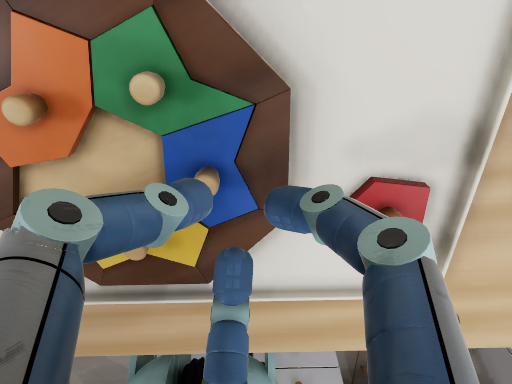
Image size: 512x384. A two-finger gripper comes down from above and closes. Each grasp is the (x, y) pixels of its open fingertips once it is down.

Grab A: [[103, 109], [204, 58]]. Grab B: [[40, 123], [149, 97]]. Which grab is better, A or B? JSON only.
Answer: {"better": "A", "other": "finger_hits_object"}

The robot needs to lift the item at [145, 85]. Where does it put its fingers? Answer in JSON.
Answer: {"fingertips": [[129, 50], [174, 116]]}

